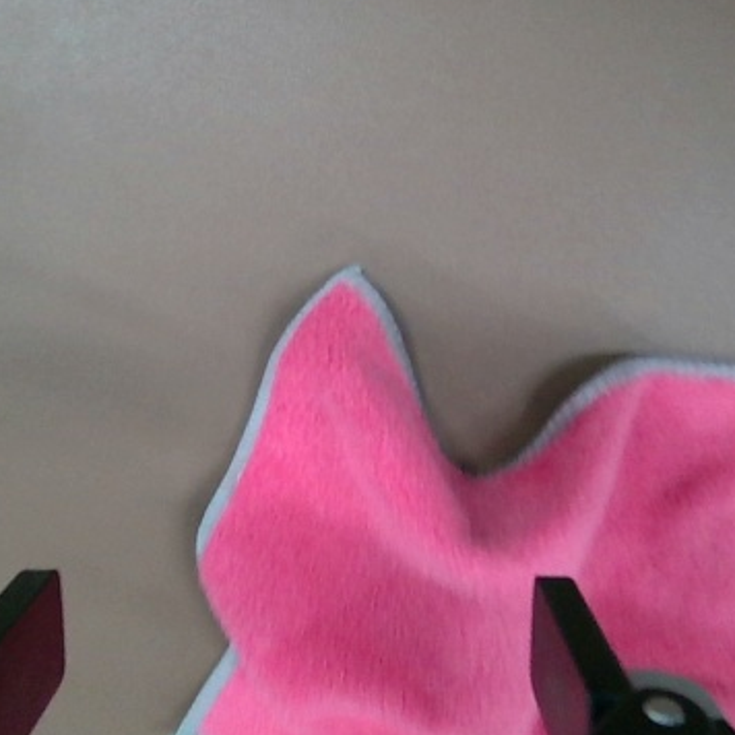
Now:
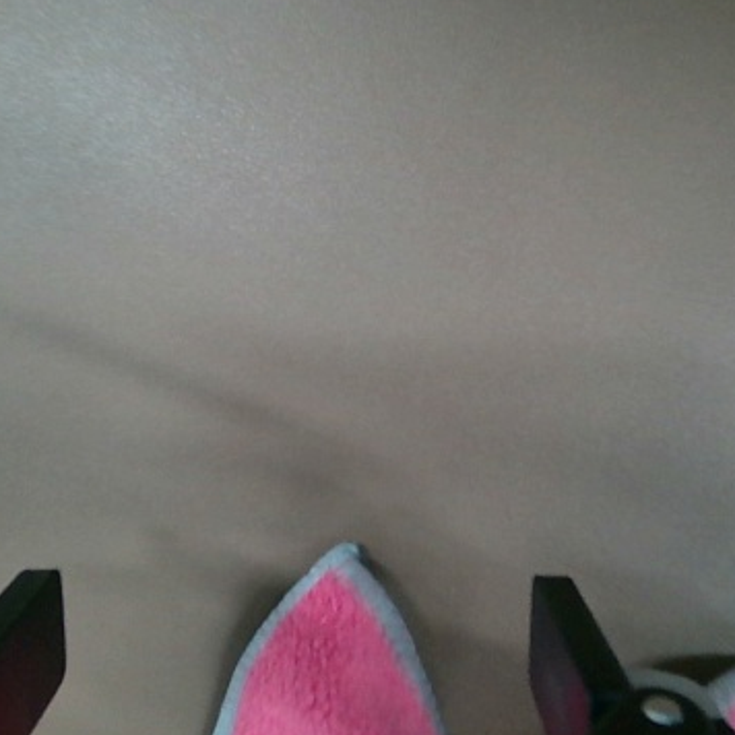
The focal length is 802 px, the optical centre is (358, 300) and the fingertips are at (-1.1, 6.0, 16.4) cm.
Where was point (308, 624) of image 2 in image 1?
[325, 315]
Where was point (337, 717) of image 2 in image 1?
[346, 374]
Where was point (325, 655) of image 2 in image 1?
[337, 333]
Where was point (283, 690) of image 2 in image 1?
[306, 363]
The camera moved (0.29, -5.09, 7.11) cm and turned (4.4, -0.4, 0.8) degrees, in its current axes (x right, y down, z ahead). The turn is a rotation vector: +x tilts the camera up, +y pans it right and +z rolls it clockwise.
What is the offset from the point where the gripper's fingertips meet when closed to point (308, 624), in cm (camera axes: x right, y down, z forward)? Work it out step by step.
Match in image 1: (325, 315)
Lens distortion: small
With the camera's turn undone = (325, 315) rotated by (-4.4, 0.4, -0.8) degrees = (331, 377)
Disparity in y = 377 − 624 = -247 px
Pixels from centre = 377 − 300 = 77 px
Depth = (focal length × move down − pixels from centre × move ahead) ÷ disparity = (802 × (-5.09) − 77 × 7.11) ÷ (-247) = (-4082.18 − 547.47) ÷ (-247) = -4629.65 ÷ (-247) = 18.7 cm
Right of the camera = (x − centre x) × depth ÷ focal length = (308 − 358) × 18.7 ÷ 802 = -1.2 cm
Down from the camera = (y − centre y) × depth ÷ focal length = (624 − 300) × 18.7 ÷ 802 = 7.6 cm
Offset = (right, down, depth) − fingertips = (-1.2, 7.6, 18.7) − (-1.1, 6.0, 16.4) = (-0.1, 1.6, 2.3) cm
Would the fingertips close on that exact spot? no
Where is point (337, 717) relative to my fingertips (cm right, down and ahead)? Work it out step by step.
Match in image 1: (346, 374)
Lens distortion: small
With the camera's turn undone = (346, 374) rotated by (-4.4, 0.4, -0.8) degrees = (353, 437)
Disparity in y = 437 − 717 = -280 px
Pixels from centre = 437 − 300 = 137 px
Depth = (focal length × move down − pixels from centre × move ahead) ÷ disparity = (802 × (-5.09) − 137 × 7.11) ÷ (-280) = (-4082.18 − 974.07) ÷ (-280) = -5056.25 ÷ (-280) = 18.1 cm
Right of the camera = (x − centre x) × depth ÷ focal length = (337 − 358) × 18.1 ÷ 802 = -0.5 cm
Down from the camera = (y − centre y) × depth ÷ focal length = (717 − 300) × 18.1 ÷ 802 = 9.4 cm
Offset = (right, down, depth) − fingertips = (-0.5, 9.4, 18.1) − (-1.1, 6.0, 16.4) = (0.6, 3.4, 1.7) cm
Would the fingertips close on that exact spot? no
